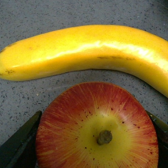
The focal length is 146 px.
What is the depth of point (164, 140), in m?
0.070
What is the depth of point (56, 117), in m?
0.071
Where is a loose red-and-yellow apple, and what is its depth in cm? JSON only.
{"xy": [97, 127], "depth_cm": 6.9}
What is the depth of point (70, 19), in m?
0.187
